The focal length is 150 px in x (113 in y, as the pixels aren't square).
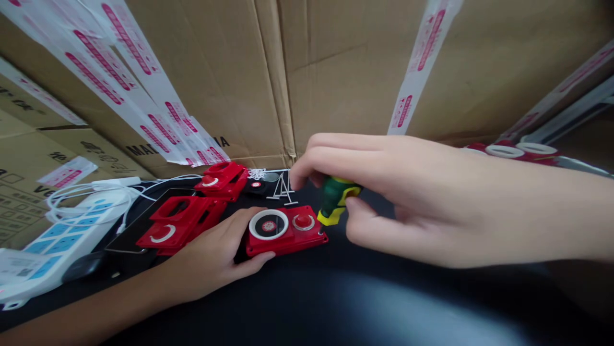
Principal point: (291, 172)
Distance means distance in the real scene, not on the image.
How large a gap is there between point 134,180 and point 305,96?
1.693ft

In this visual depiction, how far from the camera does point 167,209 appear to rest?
0.865 ft

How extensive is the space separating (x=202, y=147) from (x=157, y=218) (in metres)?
0.207

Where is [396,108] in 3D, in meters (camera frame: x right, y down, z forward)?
(0.220, -0.179, 0.315)

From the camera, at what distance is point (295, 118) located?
1.060 ft

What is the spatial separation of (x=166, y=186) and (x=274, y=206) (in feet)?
1.014

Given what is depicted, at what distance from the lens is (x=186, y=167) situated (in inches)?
15.68

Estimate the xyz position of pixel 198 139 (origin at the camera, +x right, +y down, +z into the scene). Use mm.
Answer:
(-209, -98, 336)

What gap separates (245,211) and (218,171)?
0.600ft

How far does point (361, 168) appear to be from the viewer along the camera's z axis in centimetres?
7.6

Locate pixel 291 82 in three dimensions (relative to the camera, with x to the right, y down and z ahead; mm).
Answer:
(-1, -213, 269)

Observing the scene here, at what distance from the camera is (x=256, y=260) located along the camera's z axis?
0.191 meters

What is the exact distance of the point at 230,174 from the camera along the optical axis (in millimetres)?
342

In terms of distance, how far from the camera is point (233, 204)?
33.1cm

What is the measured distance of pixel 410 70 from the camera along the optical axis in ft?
0.861

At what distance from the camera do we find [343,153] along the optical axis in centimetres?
8.3
